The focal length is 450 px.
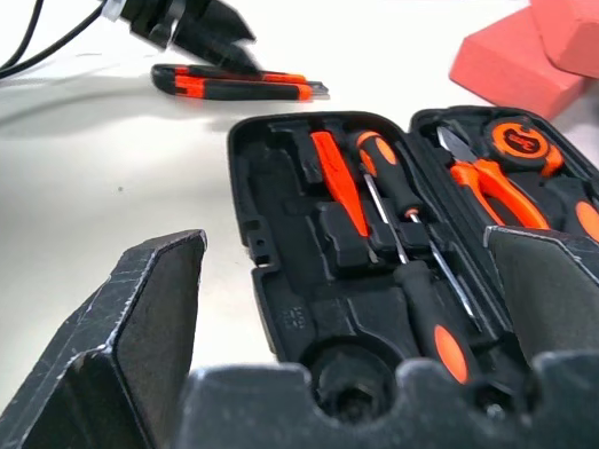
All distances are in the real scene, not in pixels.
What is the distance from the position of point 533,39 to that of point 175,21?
339 millimetres

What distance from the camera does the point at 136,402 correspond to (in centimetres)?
6.1

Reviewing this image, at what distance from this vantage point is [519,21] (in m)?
0.47

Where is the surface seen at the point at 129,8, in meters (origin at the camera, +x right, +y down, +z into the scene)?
(-0.118, -0.151, 0.321)

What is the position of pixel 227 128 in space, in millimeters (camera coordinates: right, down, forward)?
(-58, -77, 369)

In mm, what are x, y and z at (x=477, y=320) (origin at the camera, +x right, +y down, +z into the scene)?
(99, 53, 247)

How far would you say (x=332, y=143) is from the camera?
338 millimetres

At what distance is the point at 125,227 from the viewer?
11.28 inches

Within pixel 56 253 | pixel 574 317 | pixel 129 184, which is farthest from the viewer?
pixel 129 184

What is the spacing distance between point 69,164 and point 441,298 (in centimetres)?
26.3

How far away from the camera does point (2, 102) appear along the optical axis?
0.36m

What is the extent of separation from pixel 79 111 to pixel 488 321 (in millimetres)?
330

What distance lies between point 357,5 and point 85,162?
40.7 centimetres

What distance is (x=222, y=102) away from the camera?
1.293 ft

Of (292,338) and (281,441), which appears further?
(292,338)

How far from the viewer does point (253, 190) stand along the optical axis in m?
0.31

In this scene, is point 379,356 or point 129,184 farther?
point 129,184

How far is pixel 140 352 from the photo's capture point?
0.06 metres

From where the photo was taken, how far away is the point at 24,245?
0.885ft

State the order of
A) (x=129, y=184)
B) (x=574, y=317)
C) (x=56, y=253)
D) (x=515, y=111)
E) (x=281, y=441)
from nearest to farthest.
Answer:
(x=281, y=441), (x=574, y=317), (x=56, y=253), (x=129, y=184), (x=515, y=111)

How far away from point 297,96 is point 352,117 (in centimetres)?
7.0

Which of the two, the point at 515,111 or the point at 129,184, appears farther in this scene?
the point at 515,111

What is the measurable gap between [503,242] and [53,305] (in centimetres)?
23.5
